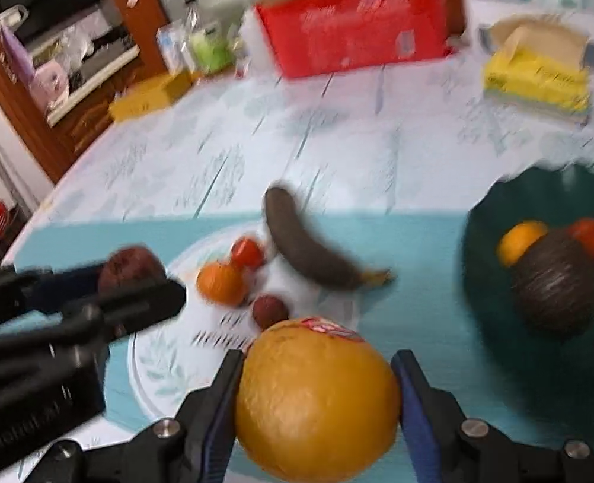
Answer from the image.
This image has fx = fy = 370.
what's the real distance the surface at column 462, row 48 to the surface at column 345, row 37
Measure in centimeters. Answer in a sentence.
Between the surface at column 462, row 48 and the surface at column 345, row 37, the distance is 21.8 centimeters.

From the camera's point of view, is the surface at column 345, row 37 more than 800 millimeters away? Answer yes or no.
no

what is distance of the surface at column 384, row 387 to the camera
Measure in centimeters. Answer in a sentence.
Relative to the camera, the surface at column 384, row 387 sits at a depth of 9.1 centimeters.

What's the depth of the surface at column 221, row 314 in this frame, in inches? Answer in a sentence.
The depth of the surface at column 221, row 314 is 11.4 inches.

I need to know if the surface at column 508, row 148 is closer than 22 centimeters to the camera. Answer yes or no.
no

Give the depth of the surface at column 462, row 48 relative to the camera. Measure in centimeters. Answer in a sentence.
In this image, the depth of the surface at column 462, row 48 is roughly 52.7 centimeters.

